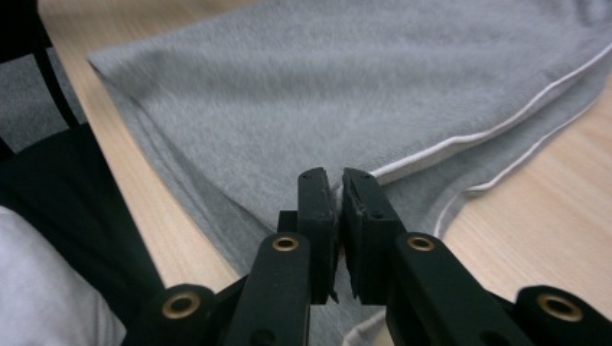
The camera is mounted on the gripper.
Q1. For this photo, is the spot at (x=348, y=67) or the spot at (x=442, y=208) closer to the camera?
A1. The spot at (x=442, y=208)

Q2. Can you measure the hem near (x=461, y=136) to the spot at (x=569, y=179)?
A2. 60 mm

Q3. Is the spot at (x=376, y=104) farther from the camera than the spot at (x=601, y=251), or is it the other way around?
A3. The spot at (x=376, y=104)

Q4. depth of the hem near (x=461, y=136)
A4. 178 mm

